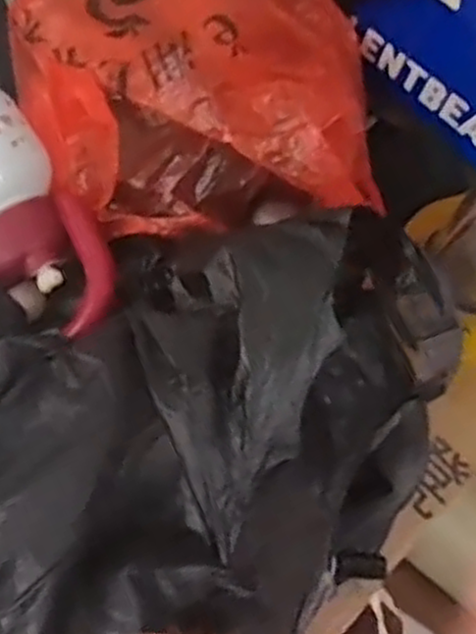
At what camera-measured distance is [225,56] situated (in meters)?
0.505

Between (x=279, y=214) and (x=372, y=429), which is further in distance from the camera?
(x=279, y=214)

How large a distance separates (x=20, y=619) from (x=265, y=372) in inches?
6.93

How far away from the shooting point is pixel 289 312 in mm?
437

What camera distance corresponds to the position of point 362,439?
1.523 feet

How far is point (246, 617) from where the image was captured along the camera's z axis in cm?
32.6

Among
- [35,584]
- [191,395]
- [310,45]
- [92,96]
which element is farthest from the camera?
[310,45]

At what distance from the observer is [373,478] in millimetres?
469

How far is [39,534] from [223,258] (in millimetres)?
182

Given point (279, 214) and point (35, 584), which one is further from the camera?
point (279, 214)

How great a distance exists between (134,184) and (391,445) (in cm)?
23.9

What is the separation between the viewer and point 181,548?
1.341 ft

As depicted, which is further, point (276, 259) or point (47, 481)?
point (276, 259)

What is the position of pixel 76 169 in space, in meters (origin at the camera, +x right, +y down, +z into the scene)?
(-0.113, -0.103, 0.529)

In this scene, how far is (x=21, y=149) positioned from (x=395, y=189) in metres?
0.304

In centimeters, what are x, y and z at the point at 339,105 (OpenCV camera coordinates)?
(6.8, -14.2, 52.1)

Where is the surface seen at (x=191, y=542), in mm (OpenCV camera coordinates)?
(-25, 120, 412)

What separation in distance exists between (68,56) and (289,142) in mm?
165

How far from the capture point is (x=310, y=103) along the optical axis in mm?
513

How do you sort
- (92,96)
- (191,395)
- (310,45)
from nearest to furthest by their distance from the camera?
1. (191,395)
2. (92,96)
3. (310,45)

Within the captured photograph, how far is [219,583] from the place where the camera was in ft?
1.088

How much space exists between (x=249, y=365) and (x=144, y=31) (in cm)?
24.8

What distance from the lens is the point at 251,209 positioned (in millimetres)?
562
